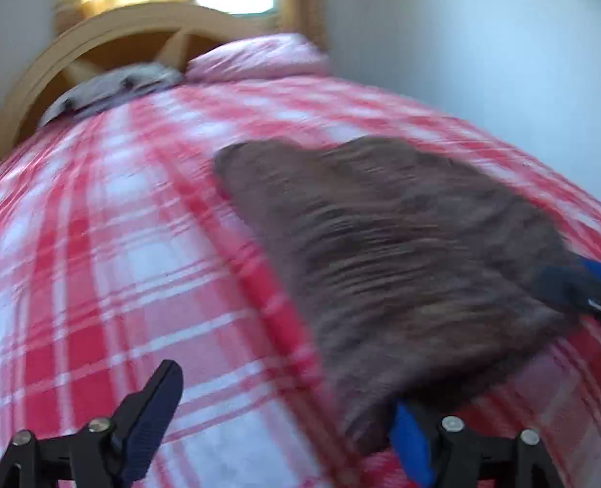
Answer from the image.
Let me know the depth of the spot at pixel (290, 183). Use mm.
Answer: 210 millimeters.
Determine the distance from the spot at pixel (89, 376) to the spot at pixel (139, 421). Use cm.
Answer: 11.6 centimeters.
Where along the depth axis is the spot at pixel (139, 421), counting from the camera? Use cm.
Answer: 6.1 centimeters.
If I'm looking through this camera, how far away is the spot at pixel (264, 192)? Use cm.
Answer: 21.5 centimeters.
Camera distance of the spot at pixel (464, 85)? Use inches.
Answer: 52.7 inches.
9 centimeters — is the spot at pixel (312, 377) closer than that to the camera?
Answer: No.
